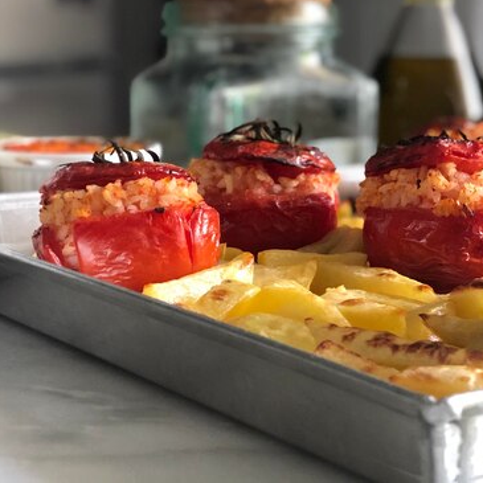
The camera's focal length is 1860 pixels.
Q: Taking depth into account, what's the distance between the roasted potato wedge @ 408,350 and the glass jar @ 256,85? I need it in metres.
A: That's roughly 0.531 metres.
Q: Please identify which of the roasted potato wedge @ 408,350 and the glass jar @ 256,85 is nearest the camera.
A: The closer one is the roasted potato wedge.
